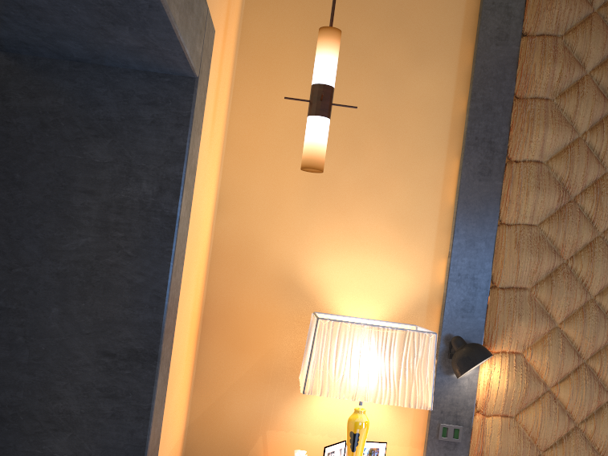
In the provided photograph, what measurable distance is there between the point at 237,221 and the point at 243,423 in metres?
0.93

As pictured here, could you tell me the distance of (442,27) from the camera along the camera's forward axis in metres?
3.39

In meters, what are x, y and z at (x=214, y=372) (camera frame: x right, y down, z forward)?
(-0.42, 0.67, 3.26)

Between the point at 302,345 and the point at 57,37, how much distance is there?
73.4 inches

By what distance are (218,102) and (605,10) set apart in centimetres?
184

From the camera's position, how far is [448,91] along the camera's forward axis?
3.37 metres

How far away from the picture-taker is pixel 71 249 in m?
2.04

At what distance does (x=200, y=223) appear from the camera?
2.83 meters

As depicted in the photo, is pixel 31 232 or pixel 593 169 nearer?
pixel 31 232

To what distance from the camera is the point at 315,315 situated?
9.55ft

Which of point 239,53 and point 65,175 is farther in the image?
point 239,53

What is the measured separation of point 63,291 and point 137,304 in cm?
21

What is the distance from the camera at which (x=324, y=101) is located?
2643 millimetres

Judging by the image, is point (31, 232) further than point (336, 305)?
No

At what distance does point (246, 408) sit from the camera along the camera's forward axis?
128 inches

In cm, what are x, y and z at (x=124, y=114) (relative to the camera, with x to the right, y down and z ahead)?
(-52, -33, 207)

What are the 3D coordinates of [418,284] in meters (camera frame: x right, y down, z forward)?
(0.53, 0.26, 3.31)

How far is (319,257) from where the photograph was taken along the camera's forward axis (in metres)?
3.31

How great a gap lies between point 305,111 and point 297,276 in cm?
77

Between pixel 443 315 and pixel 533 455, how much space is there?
0.75 m

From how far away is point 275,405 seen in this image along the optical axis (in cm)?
326
